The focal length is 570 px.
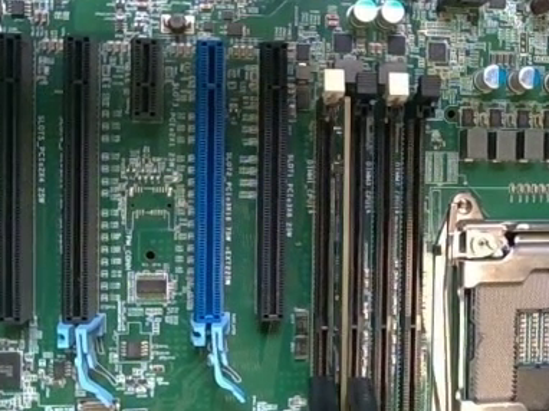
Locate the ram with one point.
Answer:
(347,260)

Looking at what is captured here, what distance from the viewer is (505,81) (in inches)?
7.57

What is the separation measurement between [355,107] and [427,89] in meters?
0.02

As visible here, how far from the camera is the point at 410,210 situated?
195mm

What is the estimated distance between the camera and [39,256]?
0.620ft

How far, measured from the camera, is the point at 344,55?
193mm

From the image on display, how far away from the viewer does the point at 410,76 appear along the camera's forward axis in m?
0.19

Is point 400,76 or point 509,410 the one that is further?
point 509,410

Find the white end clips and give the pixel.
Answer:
(335, 85)

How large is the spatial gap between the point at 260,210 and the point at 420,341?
0.239 feet

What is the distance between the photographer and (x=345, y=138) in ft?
0.58

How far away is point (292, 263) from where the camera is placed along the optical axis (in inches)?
7.70

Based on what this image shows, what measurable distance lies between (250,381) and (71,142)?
10.0cm

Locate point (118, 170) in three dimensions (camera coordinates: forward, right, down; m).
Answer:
(0.190, -0.051, -0.012)

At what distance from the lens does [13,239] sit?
182mm

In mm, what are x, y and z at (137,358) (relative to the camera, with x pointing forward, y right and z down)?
(193, -46, 51)

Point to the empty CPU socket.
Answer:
[538, 335]

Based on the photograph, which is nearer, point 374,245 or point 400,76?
point 400,76

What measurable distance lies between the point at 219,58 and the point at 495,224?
0.11 m

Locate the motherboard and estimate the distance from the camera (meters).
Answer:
(150, 203), 0.191 meters
